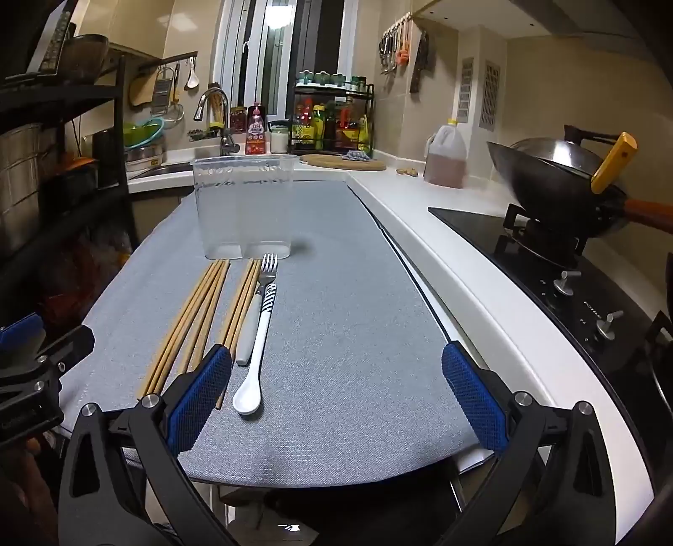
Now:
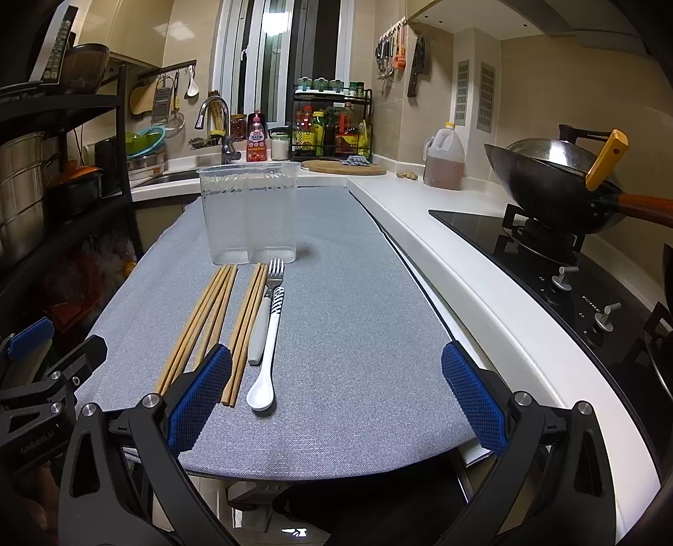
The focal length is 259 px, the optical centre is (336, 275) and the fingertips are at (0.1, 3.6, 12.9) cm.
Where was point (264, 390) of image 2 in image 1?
[251, 393]
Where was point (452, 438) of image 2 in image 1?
[446, 447]
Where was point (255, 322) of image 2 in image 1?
[245, 320]
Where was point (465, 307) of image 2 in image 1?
[463, 309]
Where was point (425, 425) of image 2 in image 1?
[418, 434]
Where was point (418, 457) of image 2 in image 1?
[410, 466]
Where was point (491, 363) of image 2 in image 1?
[488, 368]
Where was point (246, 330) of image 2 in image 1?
[236, 328]
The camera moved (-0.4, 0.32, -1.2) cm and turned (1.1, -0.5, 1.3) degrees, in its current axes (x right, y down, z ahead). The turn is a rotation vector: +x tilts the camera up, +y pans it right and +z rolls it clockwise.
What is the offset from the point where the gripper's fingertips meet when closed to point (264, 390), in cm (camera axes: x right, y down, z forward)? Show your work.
In image 1: (251, 393)
Lens distortion: too large to triangulate
Depth ≈ 19.9 cm
Right of the camera ≈ -6.1 cm
Down from the camera ≈ 9.9 cm
Offset = (right, down, depth) - fingertips = (-6.1, 9.9, 19.9) - (0.1, 3.6, 12.9) = (-6.2, 6.3, 7.0) cm
Would closing now pinch that exact spot? no
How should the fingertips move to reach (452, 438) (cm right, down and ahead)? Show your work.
In image 1: (446, 447)
Lens distortion: too large to triangulate
Depth ≈ 16.9 cm
Right of the camera ≈ 9.8 cm
Down from the camera ≈ 13.7 cm
Offset = (right, down, depth) - fingertips = (9.8, 13.7, 16.9) - (0.1, 3.6, 12.9) = (9.7, 10.1, 4.0) cm
Would closing now pinch that exact spot? no
